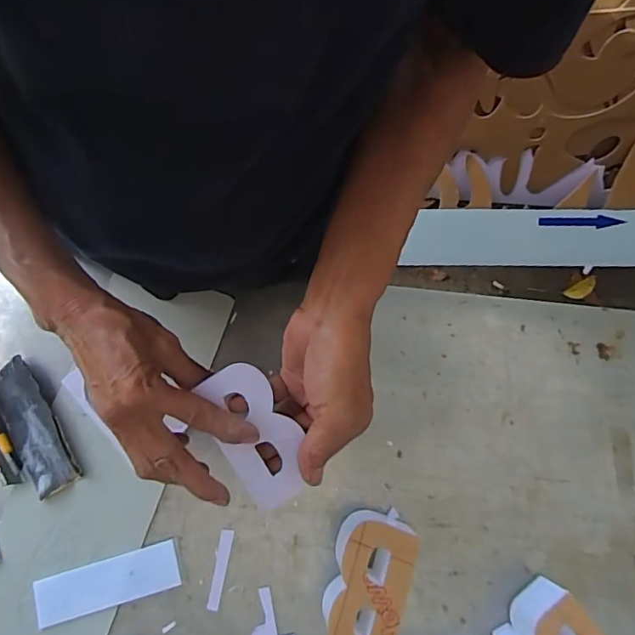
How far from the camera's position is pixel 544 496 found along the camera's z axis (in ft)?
1.724

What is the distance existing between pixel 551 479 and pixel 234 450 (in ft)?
1.080

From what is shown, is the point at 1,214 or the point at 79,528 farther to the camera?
the point at 79,528

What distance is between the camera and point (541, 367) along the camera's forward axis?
21.63 inches

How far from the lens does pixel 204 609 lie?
471mm

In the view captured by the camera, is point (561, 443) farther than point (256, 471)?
Yes

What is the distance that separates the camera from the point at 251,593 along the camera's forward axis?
476 mm

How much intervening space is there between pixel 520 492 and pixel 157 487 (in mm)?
353

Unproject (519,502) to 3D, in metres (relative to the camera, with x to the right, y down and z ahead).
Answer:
(0.187, 0.173, 0.523)

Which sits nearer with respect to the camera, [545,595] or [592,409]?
[545,595]

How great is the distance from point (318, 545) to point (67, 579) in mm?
235

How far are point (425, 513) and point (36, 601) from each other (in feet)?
1.219

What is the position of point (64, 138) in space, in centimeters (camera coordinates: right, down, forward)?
(-16.4, -11.5, 27.9)

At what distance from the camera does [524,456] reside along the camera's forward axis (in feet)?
1.739

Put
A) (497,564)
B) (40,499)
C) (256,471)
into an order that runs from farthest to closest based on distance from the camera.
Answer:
(497,564)
(40,499)
(256,471)

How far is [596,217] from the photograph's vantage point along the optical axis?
136.9 cm

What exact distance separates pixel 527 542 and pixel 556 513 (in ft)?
0.130

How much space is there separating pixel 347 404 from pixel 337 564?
230mm

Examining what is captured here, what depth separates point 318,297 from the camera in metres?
0.352

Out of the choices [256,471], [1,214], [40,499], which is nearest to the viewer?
[1,214]

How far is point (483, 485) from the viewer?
1.707 ft

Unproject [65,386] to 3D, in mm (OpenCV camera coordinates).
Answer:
(-265, 71, 483)

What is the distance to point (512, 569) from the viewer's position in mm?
511
